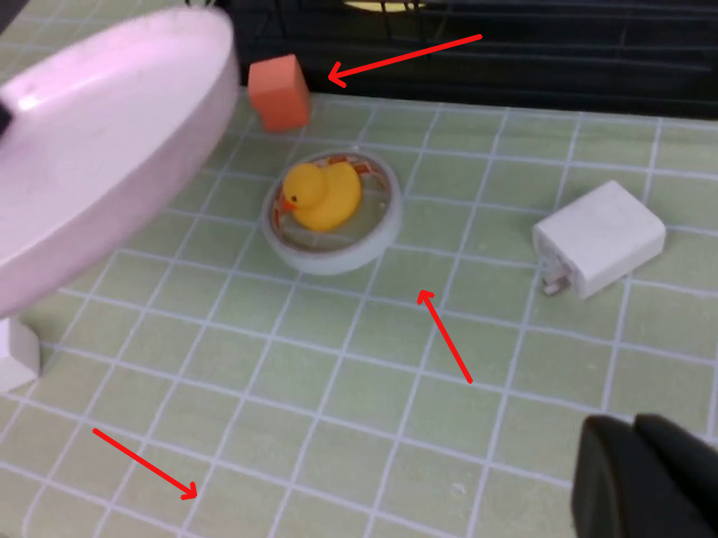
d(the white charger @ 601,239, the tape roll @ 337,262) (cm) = 15.1
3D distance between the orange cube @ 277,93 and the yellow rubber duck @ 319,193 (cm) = 9.8
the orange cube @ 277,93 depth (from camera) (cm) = 46.8
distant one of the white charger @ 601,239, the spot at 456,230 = spot at 456,230
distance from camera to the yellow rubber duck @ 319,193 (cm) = 41.4
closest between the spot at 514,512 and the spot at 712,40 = spot at 514,512
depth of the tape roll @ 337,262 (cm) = 41.4
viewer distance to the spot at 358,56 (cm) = 48.2
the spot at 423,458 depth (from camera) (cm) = 35.1
